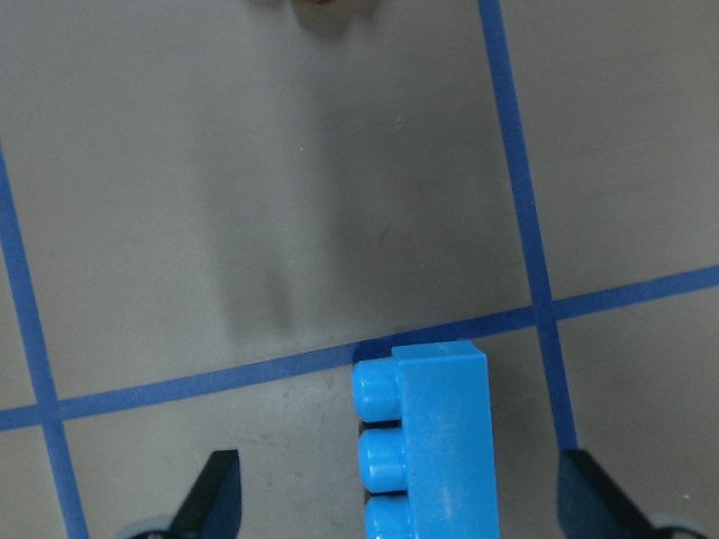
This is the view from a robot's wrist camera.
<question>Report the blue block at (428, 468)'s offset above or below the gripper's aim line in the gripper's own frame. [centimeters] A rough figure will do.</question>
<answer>3 cm down</answer>
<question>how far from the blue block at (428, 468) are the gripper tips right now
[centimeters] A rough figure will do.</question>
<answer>7 cm</answer>
